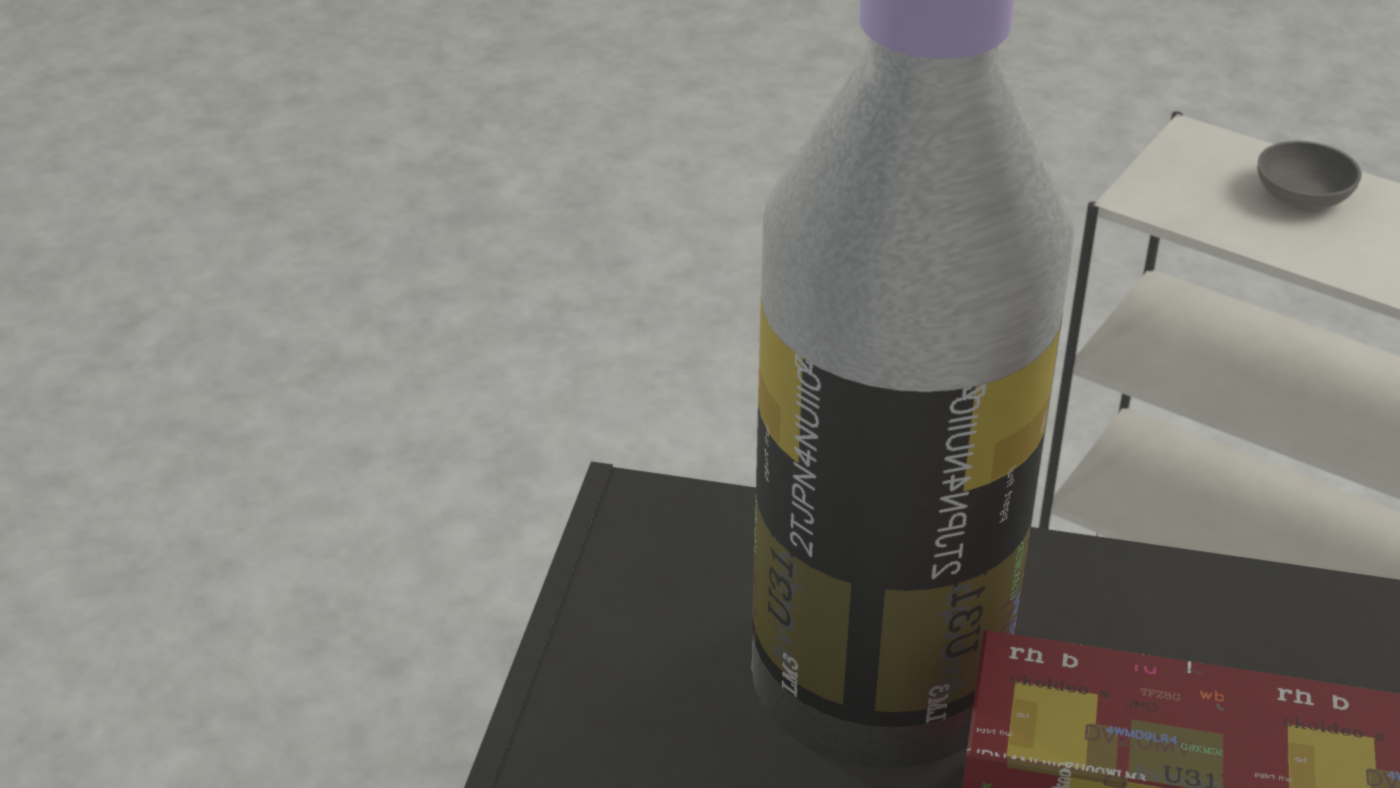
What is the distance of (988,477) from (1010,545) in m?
0.03

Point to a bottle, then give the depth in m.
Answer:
[902, 388], 0.400 m

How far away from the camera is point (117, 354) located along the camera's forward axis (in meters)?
2.80

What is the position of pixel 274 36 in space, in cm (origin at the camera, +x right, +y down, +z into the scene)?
(-77.2, -64.9, 352.2)

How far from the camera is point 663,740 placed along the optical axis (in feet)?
1.58

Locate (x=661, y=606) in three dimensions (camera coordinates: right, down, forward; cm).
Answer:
(-1.0, 5.7, 51.9)

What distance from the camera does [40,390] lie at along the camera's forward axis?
2.74m

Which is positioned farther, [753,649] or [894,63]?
[753,649]

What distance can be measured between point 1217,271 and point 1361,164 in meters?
0.42

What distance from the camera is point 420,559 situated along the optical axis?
2.48 metres

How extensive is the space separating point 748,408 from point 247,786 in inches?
34.78

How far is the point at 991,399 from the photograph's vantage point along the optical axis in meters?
0.41

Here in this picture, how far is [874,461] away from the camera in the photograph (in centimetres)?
41.4

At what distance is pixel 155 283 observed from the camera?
293.5cm

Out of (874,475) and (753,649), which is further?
(753,649)

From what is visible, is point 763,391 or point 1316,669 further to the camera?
point 1316,669

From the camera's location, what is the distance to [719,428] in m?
2.67

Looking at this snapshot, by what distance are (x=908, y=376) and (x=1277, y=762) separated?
117 millimetres
